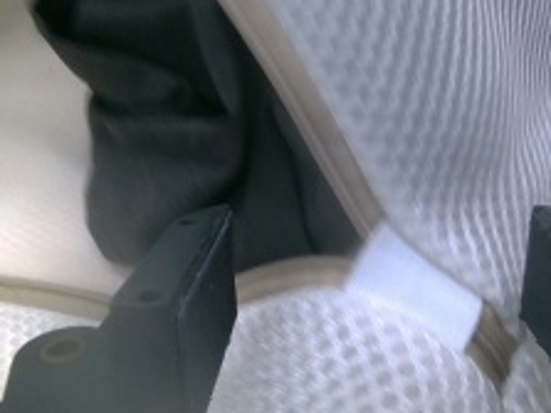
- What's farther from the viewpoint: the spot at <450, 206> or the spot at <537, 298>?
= spot at <450, 206>
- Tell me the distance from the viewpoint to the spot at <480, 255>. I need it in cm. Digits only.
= 11.5
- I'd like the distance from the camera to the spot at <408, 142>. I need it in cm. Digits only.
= 10.5
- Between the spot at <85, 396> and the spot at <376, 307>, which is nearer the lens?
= spot at <85, 396>
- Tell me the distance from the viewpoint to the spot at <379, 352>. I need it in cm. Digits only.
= 9.7
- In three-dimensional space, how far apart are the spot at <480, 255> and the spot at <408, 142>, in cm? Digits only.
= 3.2
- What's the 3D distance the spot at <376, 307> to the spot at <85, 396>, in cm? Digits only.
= 6.0
